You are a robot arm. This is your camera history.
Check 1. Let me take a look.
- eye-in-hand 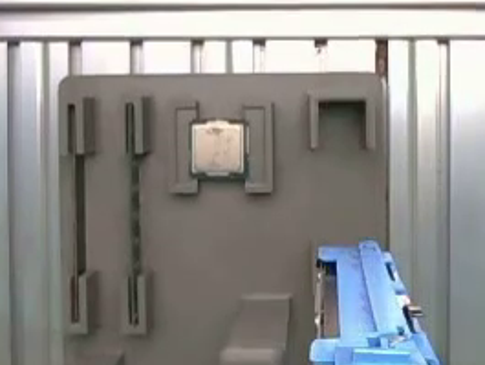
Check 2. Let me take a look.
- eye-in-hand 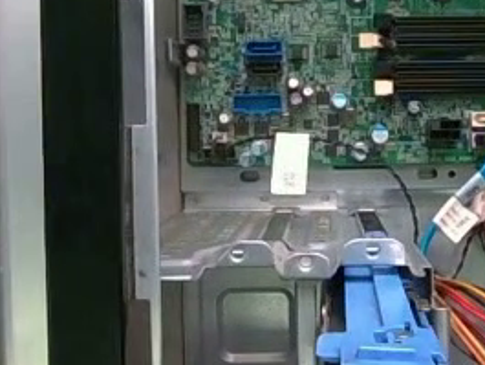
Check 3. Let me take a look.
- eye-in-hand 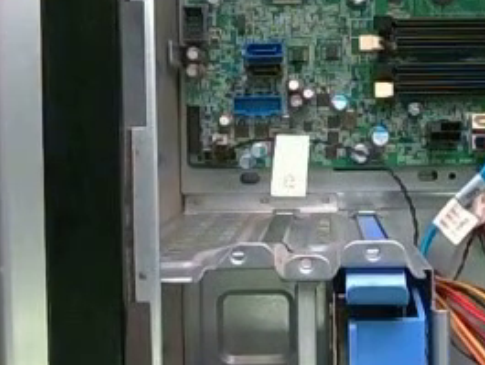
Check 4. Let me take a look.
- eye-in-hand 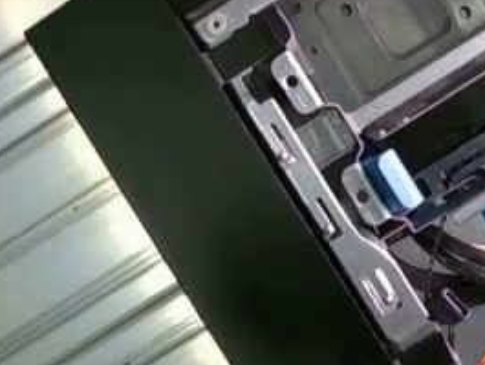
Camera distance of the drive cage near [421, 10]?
About 337 mm
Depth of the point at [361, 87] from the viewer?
About 343 mm
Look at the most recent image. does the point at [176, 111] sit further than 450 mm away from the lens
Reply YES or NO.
NO
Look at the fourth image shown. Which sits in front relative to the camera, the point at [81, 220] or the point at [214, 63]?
The point at [214, 63]
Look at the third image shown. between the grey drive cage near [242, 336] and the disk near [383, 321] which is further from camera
The grey drive cage
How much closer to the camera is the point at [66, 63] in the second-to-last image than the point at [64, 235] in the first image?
296 mm
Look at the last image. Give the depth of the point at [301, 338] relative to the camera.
About 184 mm
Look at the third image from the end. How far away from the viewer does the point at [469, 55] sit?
About 317 mm
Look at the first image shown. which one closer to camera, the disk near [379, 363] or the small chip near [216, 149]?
The disk
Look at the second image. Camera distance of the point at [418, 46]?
About 317 mm
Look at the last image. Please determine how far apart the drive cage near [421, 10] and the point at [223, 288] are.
About 207 mm
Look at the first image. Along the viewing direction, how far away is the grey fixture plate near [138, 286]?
About 462 mm
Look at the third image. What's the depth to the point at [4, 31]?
About 364 mm
